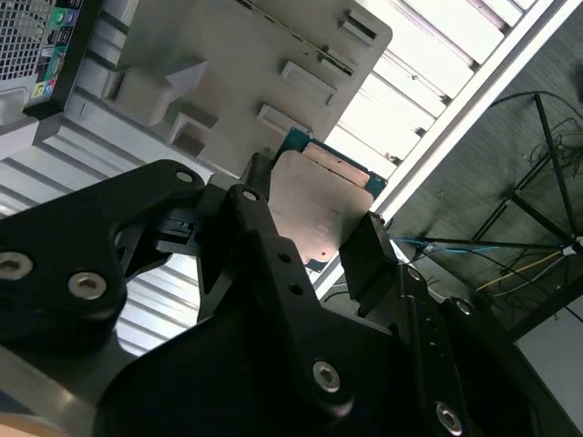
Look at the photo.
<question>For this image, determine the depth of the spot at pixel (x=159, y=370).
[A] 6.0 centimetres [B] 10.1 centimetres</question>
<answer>A</answer>
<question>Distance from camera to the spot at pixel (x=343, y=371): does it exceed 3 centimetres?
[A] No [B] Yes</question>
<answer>B</answer>
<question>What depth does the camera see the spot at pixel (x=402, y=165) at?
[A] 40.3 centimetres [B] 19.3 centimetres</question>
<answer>A</answer>
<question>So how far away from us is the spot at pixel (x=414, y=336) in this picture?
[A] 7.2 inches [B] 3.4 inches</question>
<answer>B</answer>
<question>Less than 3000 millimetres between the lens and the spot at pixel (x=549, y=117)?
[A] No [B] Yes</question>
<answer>B</answer>
